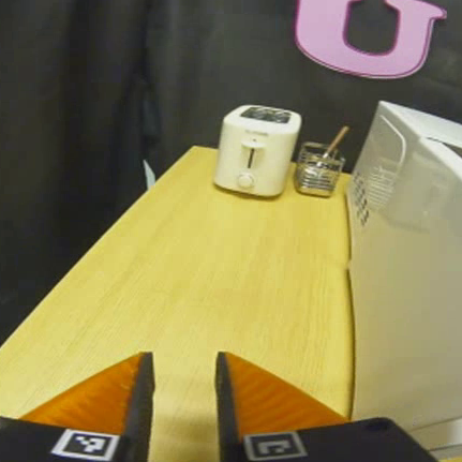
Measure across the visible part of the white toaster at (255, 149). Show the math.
Physical size ≈ 12.5 cm
Edges: (218, 142), (292, 157)
Apparent size = sqrt((292 - 218)^2 + (157 - 142)^2) = 76 px
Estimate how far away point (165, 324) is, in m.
0.355
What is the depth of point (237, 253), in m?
0.462
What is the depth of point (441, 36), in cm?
41.8
